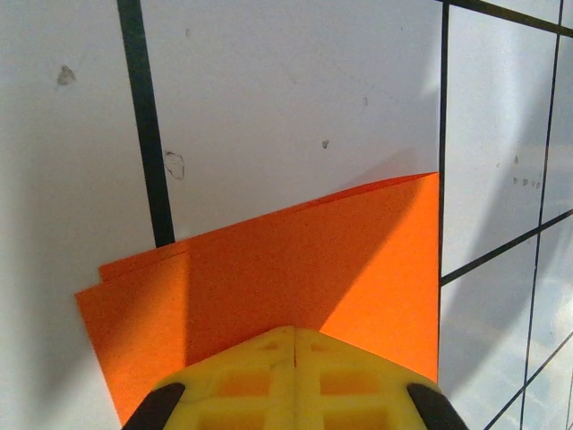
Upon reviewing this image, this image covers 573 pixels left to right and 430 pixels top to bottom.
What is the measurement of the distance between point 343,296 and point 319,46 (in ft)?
0.219

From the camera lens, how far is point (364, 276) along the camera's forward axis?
0.347 ft

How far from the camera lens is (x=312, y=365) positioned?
0.234 feet

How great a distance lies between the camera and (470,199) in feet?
0.463

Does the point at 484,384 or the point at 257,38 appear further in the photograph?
the point at 484,384

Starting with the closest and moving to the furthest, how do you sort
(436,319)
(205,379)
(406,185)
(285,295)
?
(205,379) → (285,295) → (406,185) → (436,319)

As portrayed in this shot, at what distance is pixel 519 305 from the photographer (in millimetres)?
191

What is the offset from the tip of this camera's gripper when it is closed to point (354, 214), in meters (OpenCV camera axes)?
(0.018, -0.035, 0.006)

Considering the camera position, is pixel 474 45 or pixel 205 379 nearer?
pixel 205 379

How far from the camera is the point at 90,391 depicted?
66mm

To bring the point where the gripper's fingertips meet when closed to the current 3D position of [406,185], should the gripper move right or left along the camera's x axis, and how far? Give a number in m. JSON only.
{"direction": "right", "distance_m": 0.037}

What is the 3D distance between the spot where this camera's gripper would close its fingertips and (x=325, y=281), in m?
0.019

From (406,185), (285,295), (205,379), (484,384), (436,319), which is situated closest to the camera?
(205,379)

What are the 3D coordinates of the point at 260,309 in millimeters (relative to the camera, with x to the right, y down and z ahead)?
(-6, 22, 85)

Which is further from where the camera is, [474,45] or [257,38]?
[474,45]

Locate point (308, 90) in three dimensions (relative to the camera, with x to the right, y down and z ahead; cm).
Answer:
(0.6, -3.1, 8.6)

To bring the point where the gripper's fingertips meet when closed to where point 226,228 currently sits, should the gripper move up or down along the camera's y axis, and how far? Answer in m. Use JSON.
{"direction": "up", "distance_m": 0.032}

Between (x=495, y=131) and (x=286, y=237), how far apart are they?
0.370 ft

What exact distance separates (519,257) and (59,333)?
20.0cm

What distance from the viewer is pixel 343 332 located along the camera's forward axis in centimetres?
10.4

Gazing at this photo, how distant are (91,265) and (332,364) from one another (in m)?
0.050

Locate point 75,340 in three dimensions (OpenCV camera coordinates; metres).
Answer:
(-0.038, 0.022, 0.063)

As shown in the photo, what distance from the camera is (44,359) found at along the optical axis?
0.061 m

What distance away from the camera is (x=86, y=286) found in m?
0.063

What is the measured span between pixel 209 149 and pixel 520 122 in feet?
0.499

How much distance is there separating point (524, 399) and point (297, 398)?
0.230 m

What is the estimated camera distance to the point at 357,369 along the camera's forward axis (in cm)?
7.1
